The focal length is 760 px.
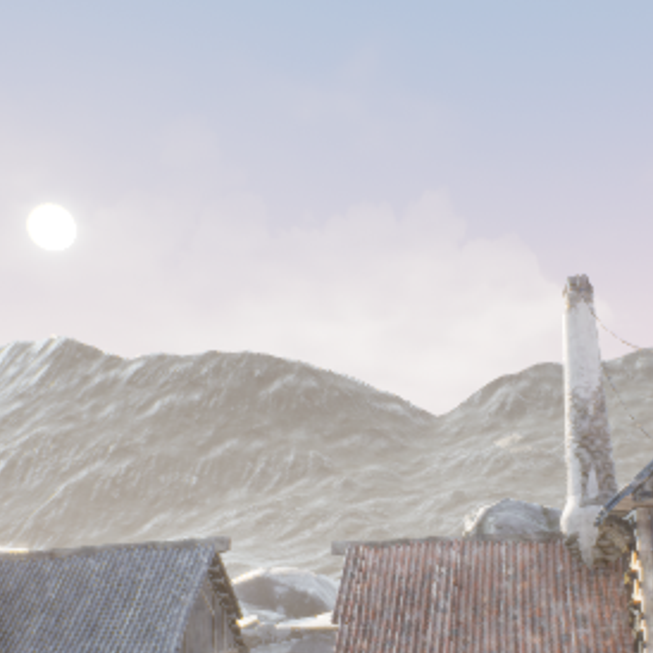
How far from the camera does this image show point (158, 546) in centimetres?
1966

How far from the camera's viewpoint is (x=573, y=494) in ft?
57.4

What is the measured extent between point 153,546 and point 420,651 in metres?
7.83

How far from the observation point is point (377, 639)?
53.1 feet

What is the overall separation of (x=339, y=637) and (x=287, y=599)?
24.4m

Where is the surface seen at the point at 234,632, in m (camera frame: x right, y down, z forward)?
(-2.58, 8.70, 20.39)

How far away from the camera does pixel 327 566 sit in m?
64.9

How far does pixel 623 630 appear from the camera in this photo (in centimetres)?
1469

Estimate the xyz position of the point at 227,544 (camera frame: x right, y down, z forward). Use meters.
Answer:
(-2.50, 5.74, 19.11)

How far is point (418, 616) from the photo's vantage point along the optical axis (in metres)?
16.6

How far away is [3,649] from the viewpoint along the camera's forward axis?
1810cm

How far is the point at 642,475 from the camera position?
1188cm

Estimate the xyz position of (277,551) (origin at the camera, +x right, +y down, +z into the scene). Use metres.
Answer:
(-4.99, 23.81, 76.35)

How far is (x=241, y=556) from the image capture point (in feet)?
246
